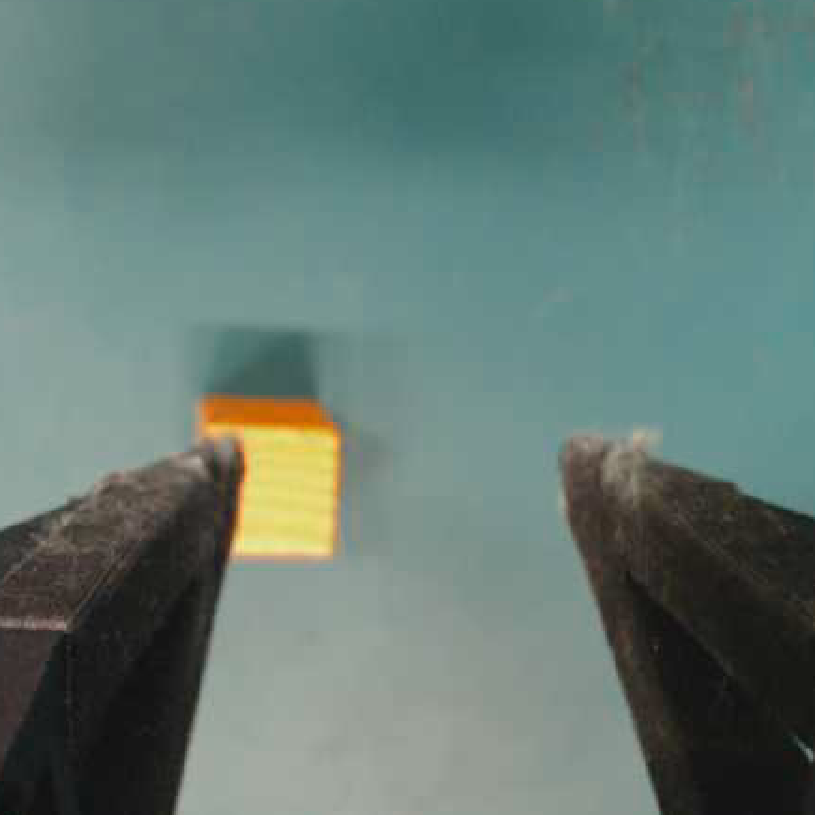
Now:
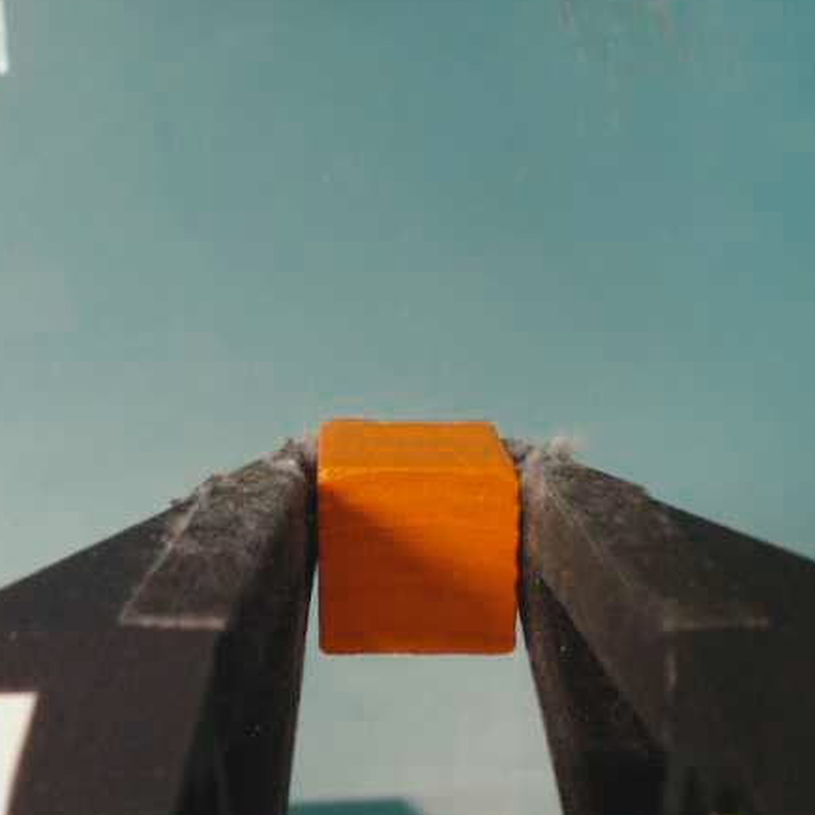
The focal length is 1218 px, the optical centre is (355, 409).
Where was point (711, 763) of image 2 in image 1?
on the gripper
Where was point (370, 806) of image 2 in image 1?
out of view
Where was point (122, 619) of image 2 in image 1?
on the gripper
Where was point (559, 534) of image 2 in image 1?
on the gripper
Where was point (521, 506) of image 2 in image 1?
moved
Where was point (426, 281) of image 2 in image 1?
[422, 468]
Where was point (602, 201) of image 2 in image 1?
[646, 384]
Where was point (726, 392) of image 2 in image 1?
hidden
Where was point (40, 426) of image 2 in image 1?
out of view
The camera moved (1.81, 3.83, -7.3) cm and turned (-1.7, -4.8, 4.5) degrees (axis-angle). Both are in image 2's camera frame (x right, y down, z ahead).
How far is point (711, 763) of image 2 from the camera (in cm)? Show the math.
Same point in image 1: it moves with the camera, so can't triangulate
Depth ≈ 8.4 cm
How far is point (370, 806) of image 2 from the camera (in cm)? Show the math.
Same point in image 1: out of view, so can't triangulate
Depth ≈ 37.1 cm
